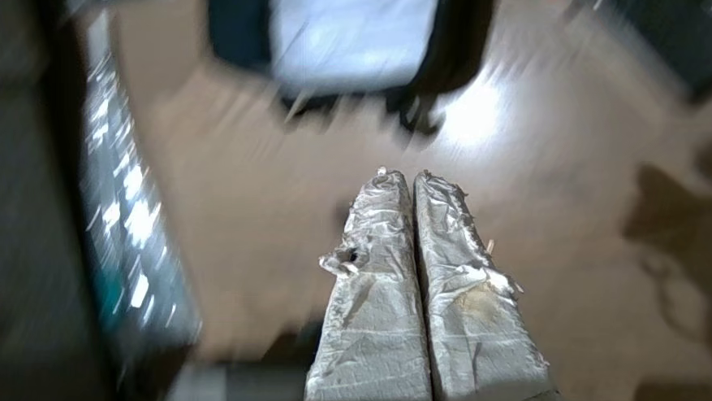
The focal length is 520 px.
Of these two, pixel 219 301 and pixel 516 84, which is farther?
pixel 219 301

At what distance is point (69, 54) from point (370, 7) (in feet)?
1.730

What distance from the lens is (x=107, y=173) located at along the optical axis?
3.044 feet

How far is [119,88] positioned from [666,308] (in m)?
0.920

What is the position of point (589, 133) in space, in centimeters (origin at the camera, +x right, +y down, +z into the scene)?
(29.7, -8.4, 66.4)

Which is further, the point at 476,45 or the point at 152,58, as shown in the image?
the point at 152,58

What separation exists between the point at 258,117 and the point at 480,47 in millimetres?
357

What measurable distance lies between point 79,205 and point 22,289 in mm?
172

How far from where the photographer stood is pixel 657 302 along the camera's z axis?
25.98 inches

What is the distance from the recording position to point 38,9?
831 millimetres

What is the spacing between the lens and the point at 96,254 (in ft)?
2.988

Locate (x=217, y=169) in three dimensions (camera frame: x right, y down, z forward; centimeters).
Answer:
(-23.2, -5.1, 88.5)

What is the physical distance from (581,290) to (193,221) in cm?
63.7

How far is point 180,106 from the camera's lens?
89.2 centimetres

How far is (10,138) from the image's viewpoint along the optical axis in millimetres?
788

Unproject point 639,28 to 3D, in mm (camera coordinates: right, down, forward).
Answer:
(276, -167, 510)

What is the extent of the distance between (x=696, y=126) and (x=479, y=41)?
0.284m

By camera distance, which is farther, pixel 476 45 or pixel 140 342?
pixel 140 342

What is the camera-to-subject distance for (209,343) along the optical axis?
3.137 ft

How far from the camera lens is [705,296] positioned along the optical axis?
0.639 meters

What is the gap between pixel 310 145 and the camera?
2.672 ft
